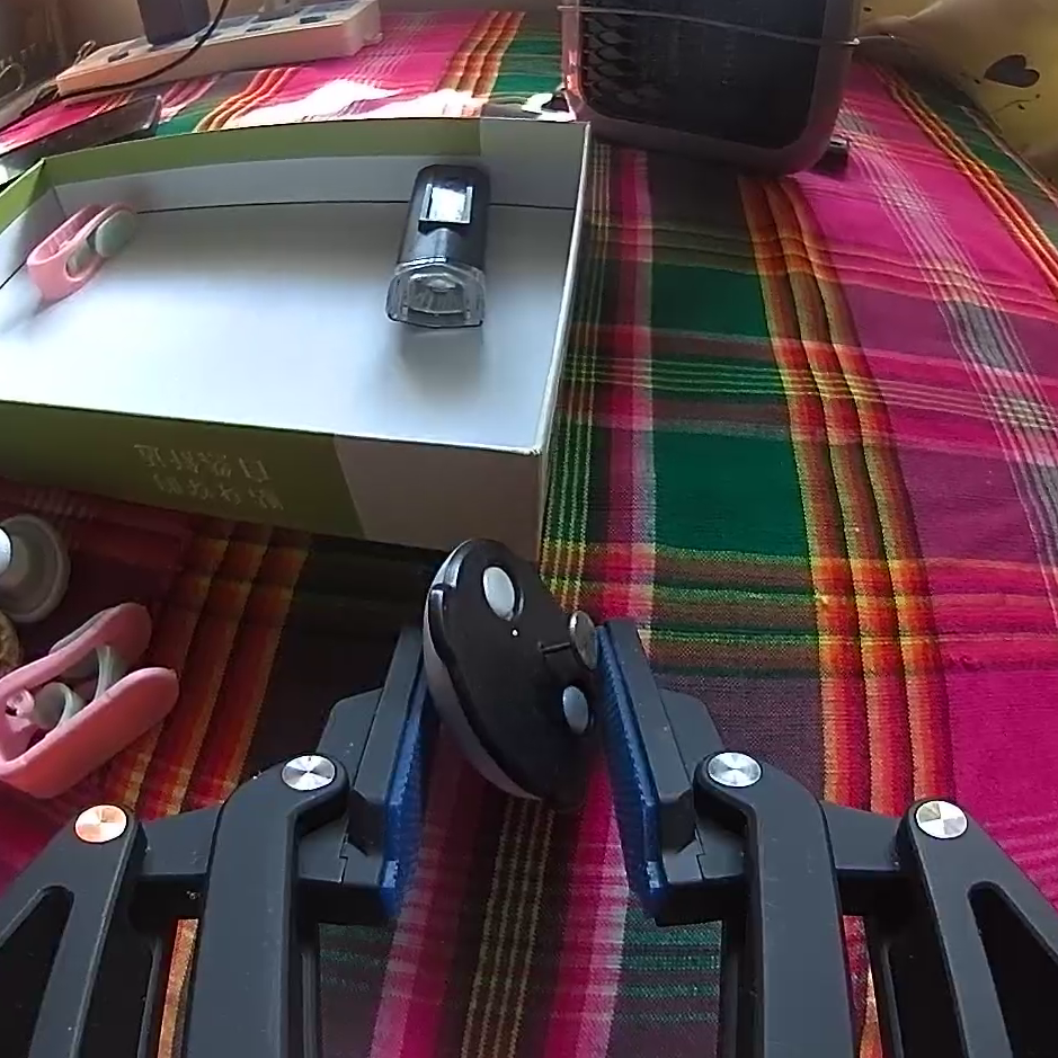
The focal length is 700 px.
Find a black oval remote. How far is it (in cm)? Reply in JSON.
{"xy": [512, 679], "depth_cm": 10.1}
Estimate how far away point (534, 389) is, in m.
0.177
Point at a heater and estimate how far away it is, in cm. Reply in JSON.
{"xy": [714, 26], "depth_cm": 21.3}
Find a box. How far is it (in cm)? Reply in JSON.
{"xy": [450, 488], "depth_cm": 12.9}
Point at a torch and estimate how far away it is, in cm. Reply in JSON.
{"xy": [441, 263], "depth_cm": 18.1}
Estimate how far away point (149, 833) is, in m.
0.069
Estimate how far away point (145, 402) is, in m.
0.181
